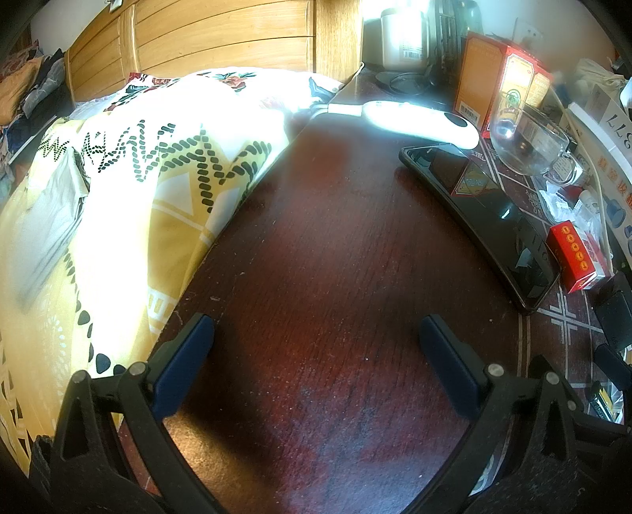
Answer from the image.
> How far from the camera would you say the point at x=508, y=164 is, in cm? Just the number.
15.2
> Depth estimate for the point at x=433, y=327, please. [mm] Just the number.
86
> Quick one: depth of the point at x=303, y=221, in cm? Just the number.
13.5
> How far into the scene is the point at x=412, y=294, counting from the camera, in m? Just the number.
0.107
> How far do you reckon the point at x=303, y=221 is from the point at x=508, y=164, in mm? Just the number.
188
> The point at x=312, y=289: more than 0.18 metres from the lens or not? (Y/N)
N
